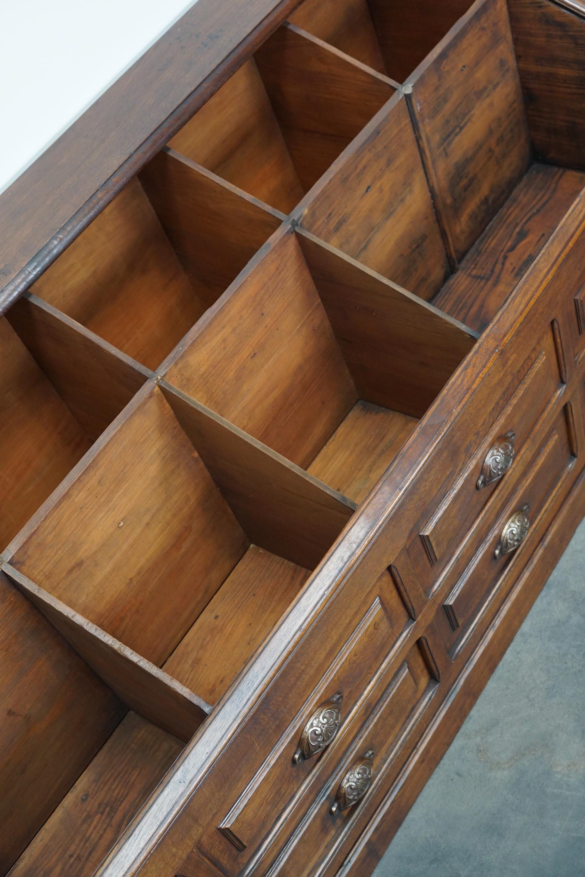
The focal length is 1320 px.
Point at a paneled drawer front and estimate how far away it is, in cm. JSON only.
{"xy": [487, 461], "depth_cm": 135.5}
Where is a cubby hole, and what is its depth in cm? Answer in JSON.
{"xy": [184, 539], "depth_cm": 146.4}
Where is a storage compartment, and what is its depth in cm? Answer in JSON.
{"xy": [320, 360], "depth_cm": 155.4}
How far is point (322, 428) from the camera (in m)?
1.61
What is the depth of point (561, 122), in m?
1.71
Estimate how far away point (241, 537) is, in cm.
155.2
